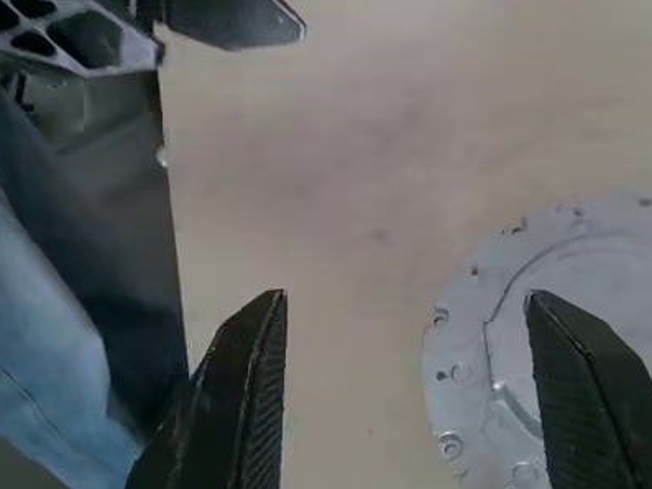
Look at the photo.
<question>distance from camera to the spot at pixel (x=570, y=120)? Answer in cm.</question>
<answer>25.0 centimeters</answer>
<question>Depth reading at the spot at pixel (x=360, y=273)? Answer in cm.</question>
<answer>23.9 centimeters</answer>
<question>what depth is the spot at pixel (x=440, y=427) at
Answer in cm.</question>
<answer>16.3 centimeters</answer>
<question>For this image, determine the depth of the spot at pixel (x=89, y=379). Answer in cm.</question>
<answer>76.5 centimeters</answer>
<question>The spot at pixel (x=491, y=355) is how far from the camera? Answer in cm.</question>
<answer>17.1 centimeters</answer>
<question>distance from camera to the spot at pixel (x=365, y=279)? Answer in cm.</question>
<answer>23.6 centimeters</answer>
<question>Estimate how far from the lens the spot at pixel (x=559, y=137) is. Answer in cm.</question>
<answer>24.6 centimeters</answer>
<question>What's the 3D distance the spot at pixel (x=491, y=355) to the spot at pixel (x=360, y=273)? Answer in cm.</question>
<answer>7.7 centimeters</answer>
